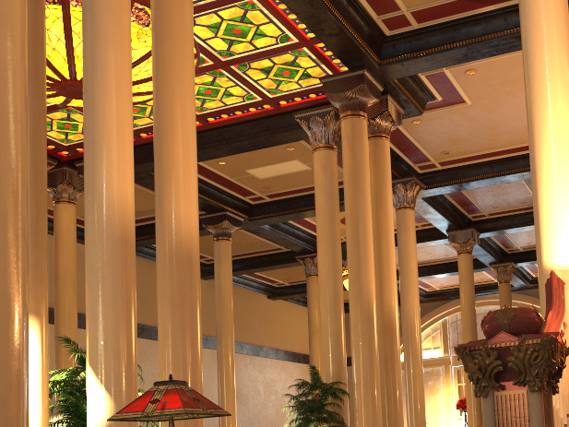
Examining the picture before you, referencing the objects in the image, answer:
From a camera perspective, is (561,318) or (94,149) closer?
(561,318)

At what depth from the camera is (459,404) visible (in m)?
23.3

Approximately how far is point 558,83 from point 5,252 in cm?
459

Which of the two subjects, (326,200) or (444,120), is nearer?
(326,200)

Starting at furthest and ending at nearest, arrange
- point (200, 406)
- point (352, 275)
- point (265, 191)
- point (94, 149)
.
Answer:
point (265, 191), point (352, 275), point (94, 149), point (200, 406)

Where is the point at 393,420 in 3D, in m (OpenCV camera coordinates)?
(1.47, 2.75, 10.50)

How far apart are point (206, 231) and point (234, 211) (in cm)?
140

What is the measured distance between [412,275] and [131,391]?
9.33m

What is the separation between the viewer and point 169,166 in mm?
7058

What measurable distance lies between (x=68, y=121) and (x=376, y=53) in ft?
16.6

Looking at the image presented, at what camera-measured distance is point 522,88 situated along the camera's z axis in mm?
12211

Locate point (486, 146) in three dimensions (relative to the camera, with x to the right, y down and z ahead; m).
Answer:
(3.56, -1.22, 14.39)

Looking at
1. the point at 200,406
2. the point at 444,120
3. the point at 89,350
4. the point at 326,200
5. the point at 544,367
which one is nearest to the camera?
the point at 200,406

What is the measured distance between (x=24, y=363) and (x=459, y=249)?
17195 millimetres

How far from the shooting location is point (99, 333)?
593cm

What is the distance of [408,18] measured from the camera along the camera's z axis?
10300 mm

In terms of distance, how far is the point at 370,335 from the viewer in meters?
10.1

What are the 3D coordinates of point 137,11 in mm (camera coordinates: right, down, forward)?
(-1618, -2193, 9945)

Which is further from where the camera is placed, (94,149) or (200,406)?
(94,149)

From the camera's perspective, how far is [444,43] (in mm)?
10480

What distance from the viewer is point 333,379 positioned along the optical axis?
435 inches

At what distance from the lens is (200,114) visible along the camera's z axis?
13.0 m

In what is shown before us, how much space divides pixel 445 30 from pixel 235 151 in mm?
4428
